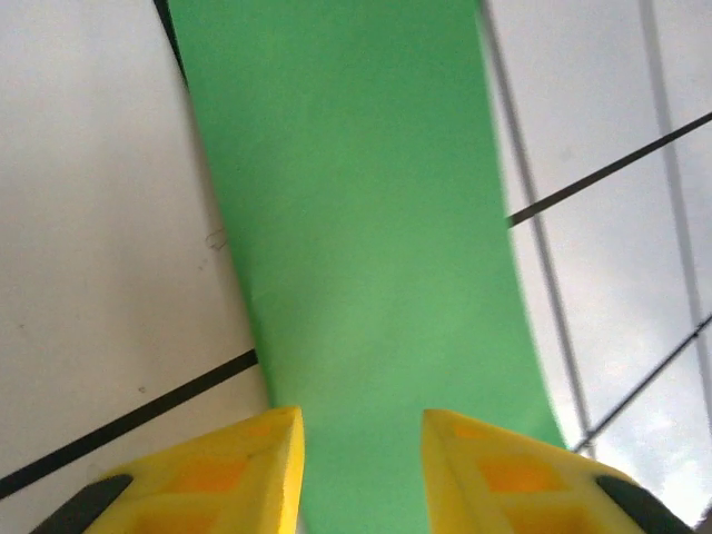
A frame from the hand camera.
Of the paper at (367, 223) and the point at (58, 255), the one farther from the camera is the paper at (367, 223).
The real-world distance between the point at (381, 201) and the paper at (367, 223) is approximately 0.8 centimeters.
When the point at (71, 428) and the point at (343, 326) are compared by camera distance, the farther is the point at (343, 326).
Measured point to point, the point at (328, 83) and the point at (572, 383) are 14.6 centimeters apart.
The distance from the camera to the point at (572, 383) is 17.5 centimeters.
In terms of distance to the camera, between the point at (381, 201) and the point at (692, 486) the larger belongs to the point at (692, 486).
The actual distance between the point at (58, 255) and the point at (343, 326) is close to 6.9 centimeters.
